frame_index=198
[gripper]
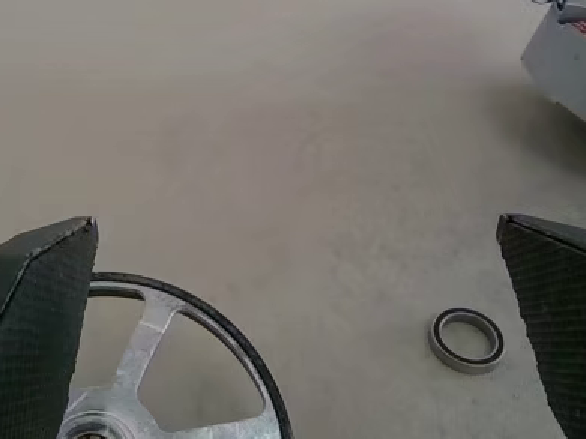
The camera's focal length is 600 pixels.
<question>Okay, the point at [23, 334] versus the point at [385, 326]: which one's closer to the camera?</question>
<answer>The point at [23, 334]</answer>
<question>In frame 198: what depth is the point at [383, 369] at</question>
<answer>About 13.6 cm</answer>
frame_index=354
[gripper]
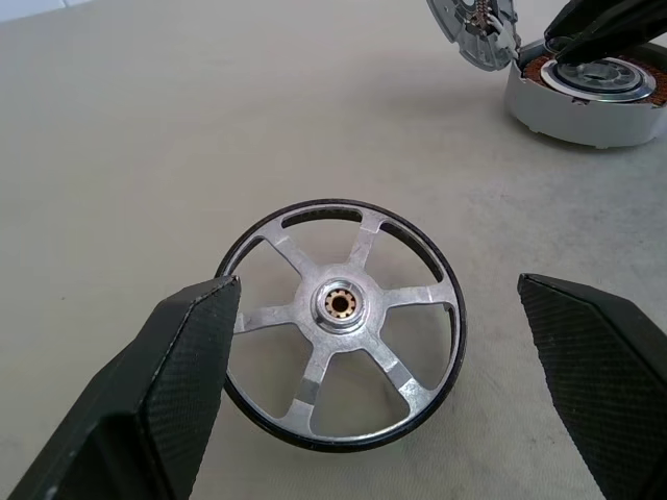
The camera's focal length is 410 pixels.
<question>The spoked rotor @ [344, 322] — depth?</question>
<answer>About 9.7 cm</answer>
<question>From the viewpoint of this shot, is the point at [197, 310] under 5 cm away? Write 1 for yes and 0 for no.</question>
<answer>0</answer>
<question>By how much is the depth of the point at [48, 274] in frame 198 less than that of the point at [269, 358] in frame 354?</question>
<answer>3.6 cm</answer>
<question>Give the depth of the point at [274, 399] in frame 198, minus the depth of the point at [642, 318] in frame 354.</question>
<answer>3.4 cm</answer>
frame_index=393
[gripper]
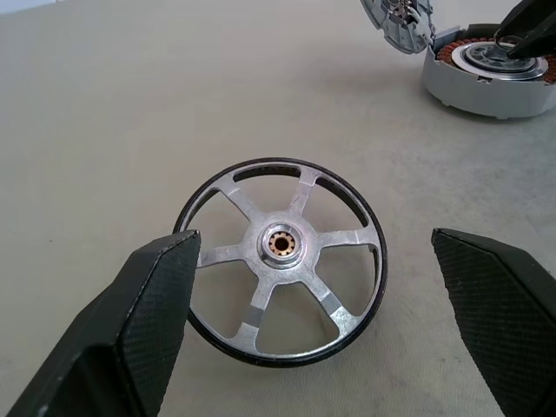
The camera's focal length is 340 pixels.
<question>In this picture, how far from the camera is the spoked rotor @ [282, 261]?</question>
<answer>About 9.7 cm</answer>
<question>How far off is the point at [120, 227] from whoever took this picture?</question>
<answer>About 14.0 cm</answer>
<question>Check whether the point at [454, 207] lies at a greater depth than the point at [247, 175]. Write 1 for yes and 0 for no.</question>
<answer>1</answer>
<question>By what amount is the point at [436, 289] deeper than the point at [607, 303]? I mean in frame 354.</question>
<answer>About 3.5 cm</answer>
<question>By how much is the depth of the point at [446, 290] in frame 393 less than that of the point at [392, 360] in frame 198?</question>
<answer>2.7 cm</answer>
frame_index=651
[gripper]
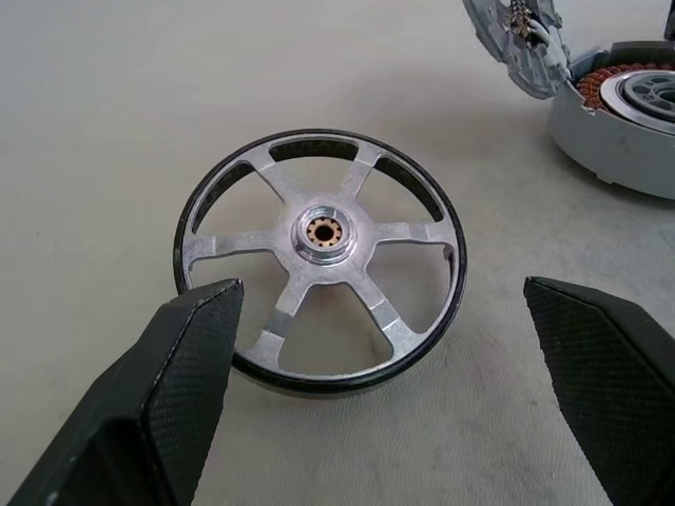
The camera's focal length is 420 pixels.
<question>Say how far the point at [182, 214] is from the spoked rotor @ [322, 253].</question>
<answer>About 3.4 cm</answer>
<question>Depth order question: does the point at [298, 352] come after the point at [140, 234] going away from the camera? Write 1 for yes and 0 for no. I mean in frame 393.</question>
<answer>0</answer>
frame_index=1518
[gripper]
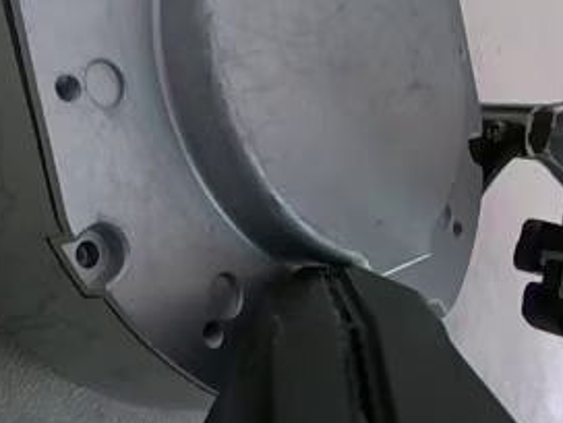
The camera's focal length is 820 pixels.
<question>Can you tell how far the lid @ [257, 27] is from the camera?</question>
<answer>About 9.6 cm</answer>
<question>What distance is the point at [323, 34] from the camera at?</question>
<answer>About 10.8 cm</answer>
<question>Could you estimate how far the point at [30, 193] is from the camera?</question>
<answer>About 8.2 cm</answer>
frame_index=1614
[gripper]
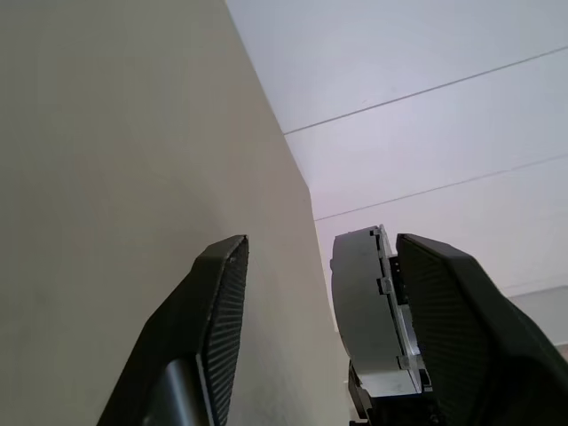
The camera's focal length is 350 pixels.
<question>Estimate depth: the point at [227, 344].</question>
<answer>About 7.3 cm</answer>
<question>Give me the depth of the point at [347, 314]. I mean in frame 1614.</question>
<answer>About 13.5 cm</answer>
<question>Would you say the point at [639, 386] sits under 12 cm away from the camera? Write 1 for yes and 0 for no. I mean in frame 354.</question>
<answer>1</answer>
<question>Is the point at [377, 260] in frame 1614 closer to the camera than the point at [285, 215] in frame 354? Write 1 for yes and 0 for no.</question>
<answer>0</answer>
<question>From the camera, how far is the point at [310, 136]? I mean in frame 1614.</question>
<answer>About 75.0 cm</answer>
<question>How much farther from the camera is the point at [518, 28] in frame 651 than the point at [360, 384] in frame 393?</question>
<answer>2.3 cm</answer>
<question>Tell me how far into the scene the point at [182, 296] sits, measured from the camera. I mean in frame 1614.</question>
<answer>About 6.9 cm</answer>
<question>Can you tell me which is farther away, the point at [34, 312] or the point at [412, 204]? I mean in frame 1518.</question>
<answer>The point at [412, 204]</answer>
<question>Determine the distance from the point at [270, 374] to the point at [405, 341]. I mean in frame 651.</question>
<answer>About 2.9 cm</answer>
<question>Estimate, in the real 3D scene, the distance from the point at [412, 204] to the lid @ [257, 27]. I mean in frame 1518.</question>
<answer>About 3.8 cm</answer>
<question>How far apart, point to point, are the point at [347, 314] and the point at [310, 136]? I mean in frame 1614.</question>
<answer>About 65.0 cm</answer>
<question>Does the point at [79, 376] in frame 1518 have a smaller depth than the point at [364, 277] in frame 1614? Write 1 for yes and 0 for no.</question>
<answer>1</answer>
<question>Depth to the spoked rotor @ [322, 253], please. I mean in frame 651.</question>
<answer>About 9.1 cm</answer>
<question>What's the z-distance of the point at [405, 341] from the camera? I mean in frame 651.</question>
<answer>About 8.7 cm</answer>
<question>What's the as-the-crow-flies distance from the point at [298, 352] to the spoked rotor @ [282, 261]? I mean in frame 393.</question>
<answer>About 2.9 cm</answer>
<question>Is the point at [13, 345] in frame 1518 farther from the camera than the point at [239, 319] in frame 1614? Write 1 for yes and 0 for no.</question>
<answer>1</answer>
